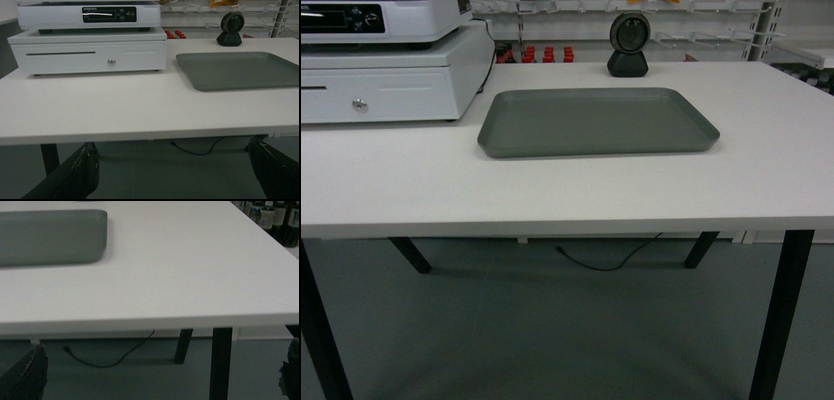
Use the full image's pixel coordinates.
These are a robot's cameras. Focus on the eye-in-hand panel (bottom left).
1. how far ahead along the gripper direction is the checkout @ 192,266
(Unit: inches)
approx. 13.9in
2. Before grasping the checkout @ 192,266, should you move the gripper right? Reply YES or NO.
YES
